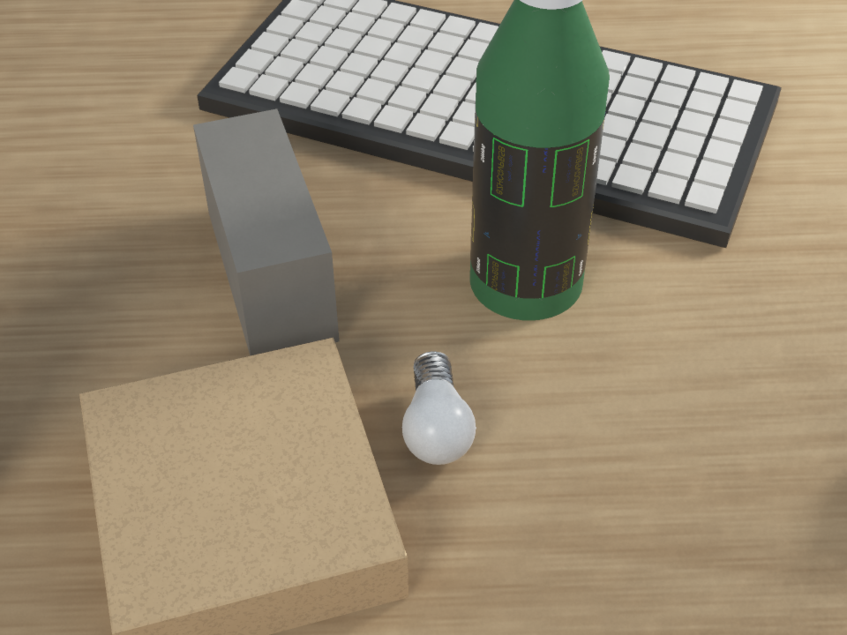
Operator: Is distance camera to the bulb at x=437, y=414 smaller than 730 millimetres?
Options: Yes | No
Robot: Yes
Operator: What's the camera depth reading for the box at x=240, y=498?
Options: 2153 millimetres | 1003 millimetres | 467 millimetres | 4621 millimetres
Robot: 467 millimetres
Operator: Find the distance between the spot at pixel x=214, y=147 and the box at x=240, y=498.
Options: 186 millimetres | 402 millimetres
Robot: 186 millimetres
